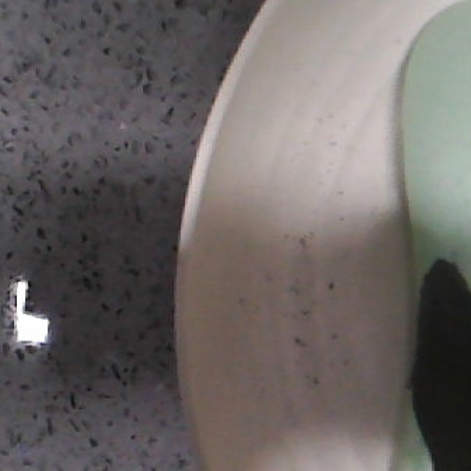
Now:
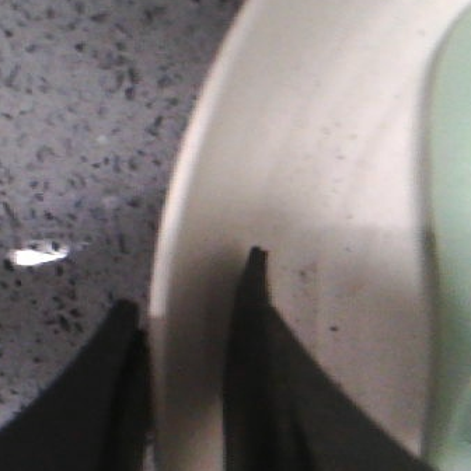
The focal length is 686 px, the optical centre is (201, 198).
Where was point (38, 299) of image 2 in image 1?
[66, 262]
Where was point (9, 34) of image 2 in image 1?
[48, 41]
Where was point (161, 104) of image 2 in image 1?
[173, 97]
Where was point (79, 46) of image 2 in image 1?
[106, 51]
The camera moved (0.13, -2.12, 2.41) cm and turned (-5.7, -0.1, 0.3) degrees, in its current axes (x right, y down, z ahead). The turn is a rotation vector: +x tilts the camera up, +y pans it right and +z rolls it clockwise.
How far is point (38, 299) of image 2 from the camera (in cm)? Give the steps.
In image 1: (66, 262)
Lens distortion: small
With the camera's turn undone = (66, 262) rotated by (5.7, 0.1, -0.3) degrees = (68, 194)
Disparity in y = 194 - 299 = -105 px
Pixels from centre = 194 - 198 = -4 px
Depth = (focal length * move down - pixels from centre * move ahead) / disparity = (686 * (-2.12) - (-4) * 2.41) / (-105) = (-1454.32 - (-9.64)) / (-105) = -1444.68 / (-105) = 13.8 cm
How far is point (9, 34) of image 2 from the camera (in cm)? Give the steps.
In image 1: (48, 41)
Lens distortion: small
With the camera's turn undone = (48, 41) rotated by (5.7, 0.1, -0.3) degrees = (44, -32)
Disparity in y = -32 - 34 = -66 px
Pixels from centre = -32 - 198 = -230 px
Depth = (focal length * move down - pixels from centre * move ahead) / disparity = (686 * (-2.12) - (-230) * 2.41) / (-66) = (-1454.32 - (-554.3)) / (-66) = -900.02 / (-66) = 13.6 cm
